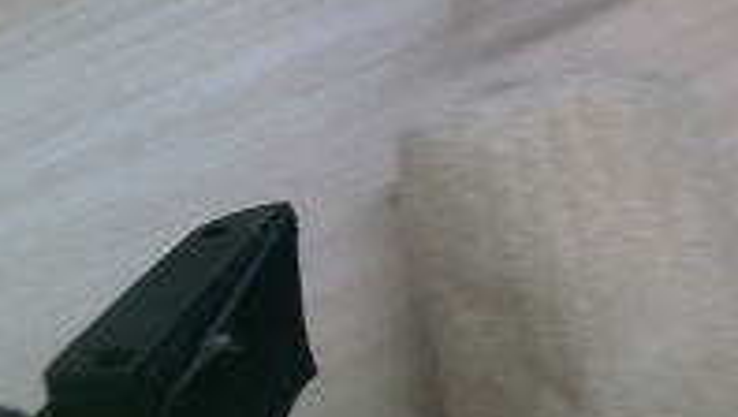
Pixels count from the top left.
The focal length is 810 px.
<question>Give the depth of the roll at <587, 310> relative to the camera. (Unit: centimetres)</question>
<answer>Roughly 13.0 cm.</answer>
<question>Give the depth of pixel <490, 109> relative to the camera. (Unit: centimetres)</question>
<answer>Roughly 13.9 cm.</answer>
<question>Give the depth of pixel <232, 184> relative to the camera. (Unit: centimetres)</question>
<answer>Roughly 18.6 cm.</answer>
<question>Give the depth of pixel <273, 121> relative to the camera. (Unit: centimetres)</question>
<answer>Roughly 18.8 cm.</answer>
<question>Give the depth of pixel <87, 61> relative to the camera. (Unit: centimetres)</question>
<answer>Roughly 18.5 cm.</answer>
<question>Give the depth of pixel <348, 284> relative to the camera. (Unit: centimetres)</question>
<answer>Roughly 18.7 cm.</answer>
